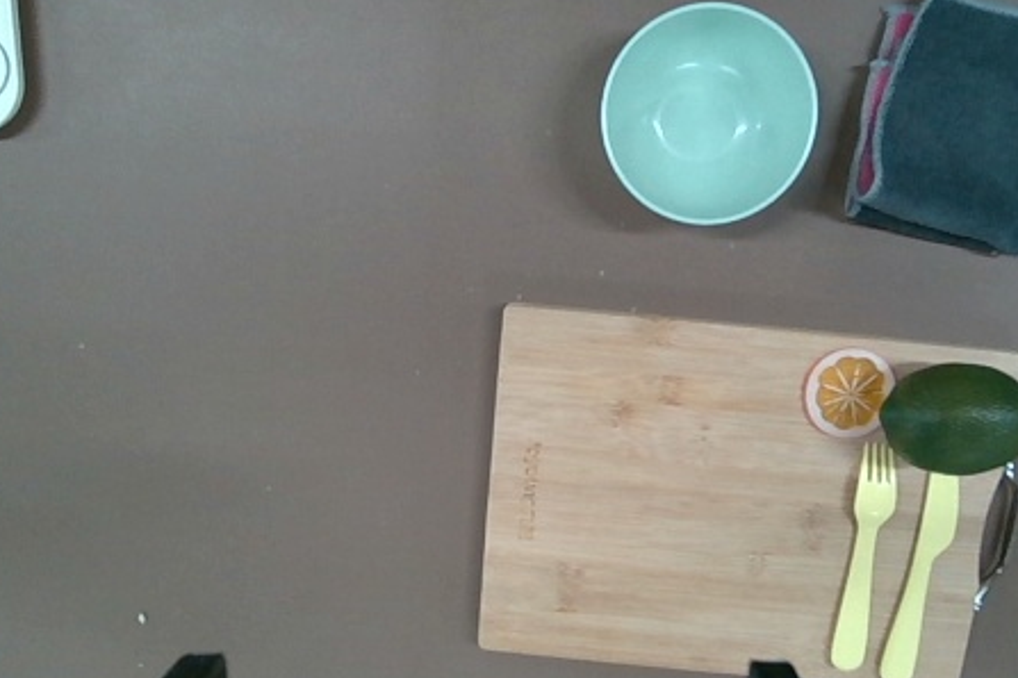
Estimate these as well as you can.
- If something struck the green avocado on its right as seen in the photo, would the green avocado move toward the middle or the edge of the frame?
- the middle
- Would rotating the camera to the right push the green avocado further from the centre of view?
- no
